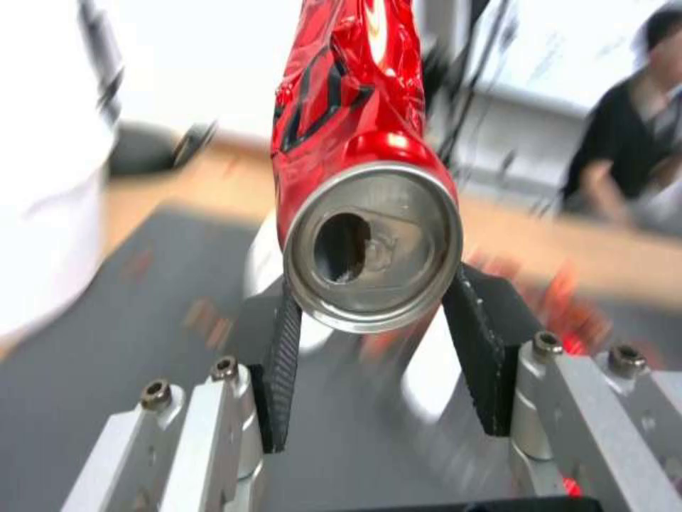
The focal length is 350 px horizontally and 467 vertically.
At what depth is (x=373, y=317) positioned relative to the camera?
4.81 inches

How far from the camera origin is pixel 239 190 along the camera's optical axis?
0.35 m

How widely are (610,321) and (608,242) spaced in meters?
0.10

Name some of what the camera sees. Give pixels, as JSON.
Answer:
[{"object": "can", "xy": [355, 142]}]

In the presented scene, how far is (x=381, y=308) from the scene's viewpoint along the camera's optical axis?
0.400ft

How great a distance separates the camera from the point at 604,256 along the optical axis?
315mm

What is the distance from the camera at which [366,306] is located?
0.12m

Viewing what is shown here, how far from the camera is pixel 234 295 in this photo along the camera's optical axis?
25.4 centimetres

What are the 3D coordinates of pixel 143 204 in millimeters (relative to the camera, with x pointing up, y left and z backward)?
(37, 177, -311)

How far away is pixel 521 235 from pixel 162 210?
12.78 inches

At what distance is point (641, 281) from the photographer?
0.978 feet

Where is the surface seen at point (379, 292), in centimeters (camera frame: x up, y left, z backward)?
(-0.9, -1.4, -12.0)

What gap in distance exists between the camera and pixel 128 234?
279 mm
